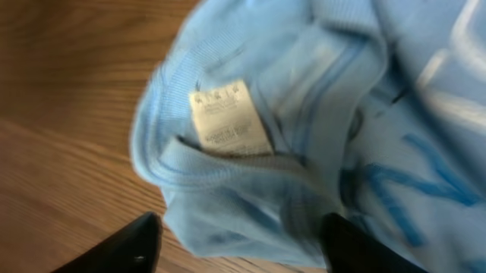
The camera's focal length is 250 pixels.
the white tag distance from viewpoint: 16 centimetres
